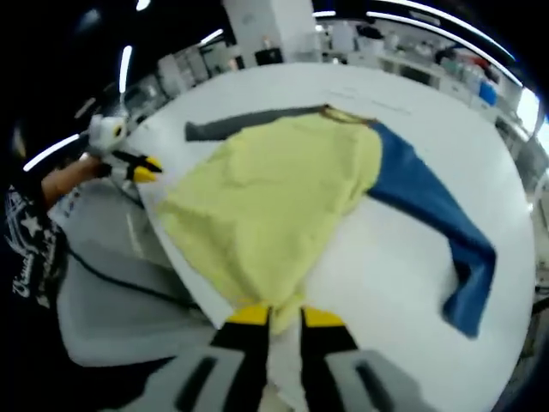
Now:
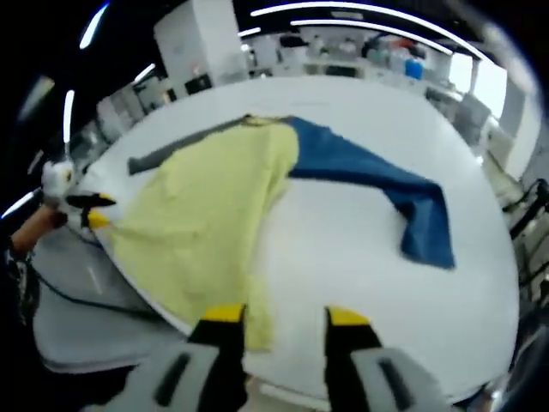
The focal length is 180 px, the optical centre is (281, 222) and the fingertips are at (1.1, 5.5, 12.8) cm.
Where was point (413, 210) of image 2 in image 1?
[468, 274]
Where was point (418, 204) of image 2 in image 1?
[473, 268]
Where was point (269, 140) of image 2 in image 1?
[352, 145]
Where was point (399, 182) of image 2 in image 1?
[466, 237]
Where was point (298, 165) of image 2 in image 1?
[377, 184]
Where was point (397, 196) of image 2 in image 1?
[458, 250]
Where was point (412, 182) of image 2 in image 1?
[477, 241]
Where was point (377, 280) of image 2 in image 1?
[412, 331]
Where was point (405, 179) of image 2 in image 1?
[472, 236]
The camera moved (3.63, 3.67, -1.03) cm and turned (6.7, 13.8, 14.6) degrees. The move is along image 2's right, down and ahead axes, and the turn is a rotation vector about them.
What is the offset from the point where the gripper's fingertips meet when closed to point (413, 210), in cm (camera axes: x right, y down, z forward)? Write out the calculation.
In image 1: (468, 274)
Lens distortion: too large to triangulate
Depth ≈ 16.4 cm
Right of the camera ≈ 14.9 cm
Down from the camera ≈ -1.3 cm
Offset = (right, down, depth) − fingertips = (14.9, -1.3, 16.4) − (1.1, 5.5, 12.8) = (13.8, -6.8, 3.6) cm
Between the fingers? no
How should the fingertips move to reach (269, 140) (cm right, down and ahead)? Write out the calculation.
In image 1: (352, 145)
Lens distortion: too large to triangulate
Depth ≈ 28.4 cm
Right of the camera ≈ -2.1 cm
Down from the camera ≈ -14.0 cm
Offset = (right, down, depth) − fingertips = (-2.1, -14.0, 28.4) − (1.1, 5.5, 12.8) = (-3.2, -19.5, 15.6) cm
Between the fingers? no
